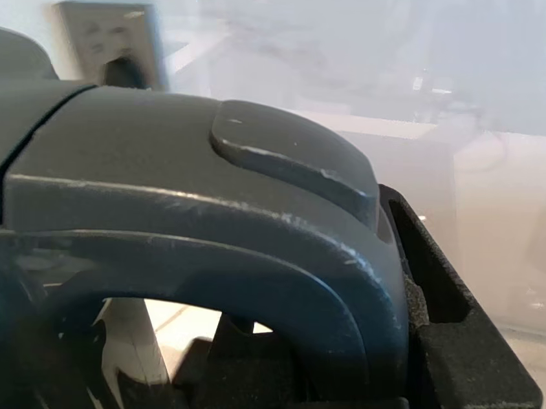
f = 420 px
**Guess how far the spot at pixel (435, 212) is from the lens. Use cm. Round it. Answer in a sentence.**
The spot at pixel (435, 212) appears at a camera distance of 35 centimeters.

**Depth estimate for the spot at pixel (513, 125), please. Use cm. Round it. Answer in a sentence.**
Seen from the camera, the spot at pixel (513, 125) lies at a depth of 29 centimeters.

**Please give distance of the spot at pixel (513, 125) from the spot at pixel (420, 67). Use cm. Round it. Answer in a sentence.**
In the real scene, the spot at pixel (513, 125) and the spot at pixel (420, 67) are separated by 8 centimeters, point to point.

**What depth does the camera see the spot at pixel (332, 22) at in cm? Round it. Answer in a sentence.**
The photo places the spot at pixel (332, 22) at a depth of 30 centimeters.

